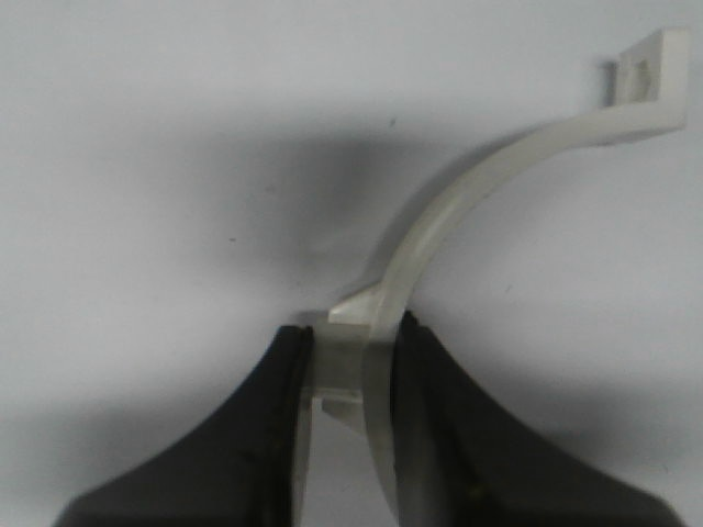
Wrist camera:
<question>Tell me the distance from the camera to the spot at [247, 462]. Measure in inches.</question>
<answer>2.6 inches</answer>
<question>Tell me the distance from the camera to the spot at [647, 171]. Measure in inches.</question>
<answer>5.7 inches</answer>
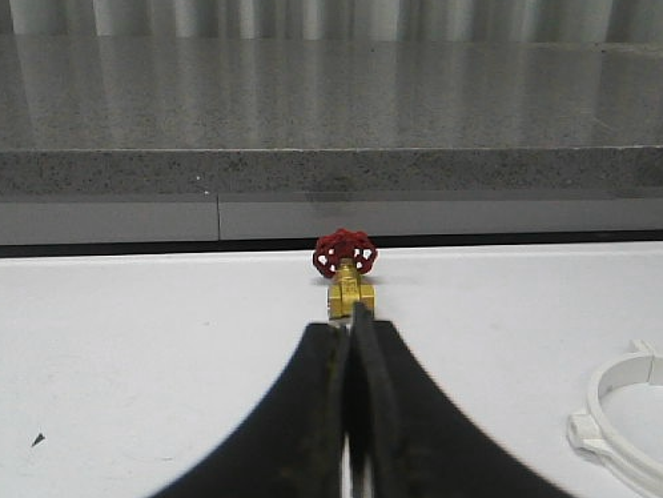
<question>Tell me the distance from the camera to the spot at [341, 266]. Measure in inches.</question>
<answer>19.9 inches</answer>
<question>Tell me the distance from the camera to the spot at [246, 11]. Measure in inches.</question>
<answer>39.9 inches</answer>
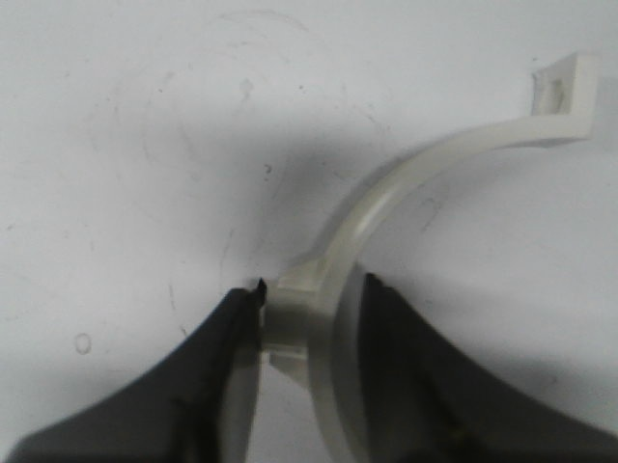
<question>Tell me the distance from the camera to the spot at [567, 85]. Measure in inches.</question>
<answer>5.0 inches</answer>
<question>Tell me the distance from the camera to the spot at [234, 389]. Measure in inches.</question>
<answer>3.5 inches</answer>
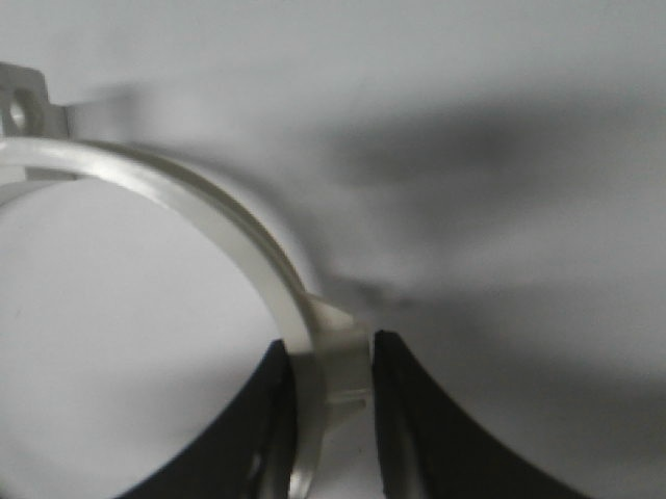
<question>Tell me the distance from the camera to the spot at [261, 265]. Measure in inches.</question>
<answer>4.1 inches</answer>
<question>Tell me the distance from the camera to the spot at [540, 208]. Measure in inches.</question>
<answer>5.5 inches</answer>
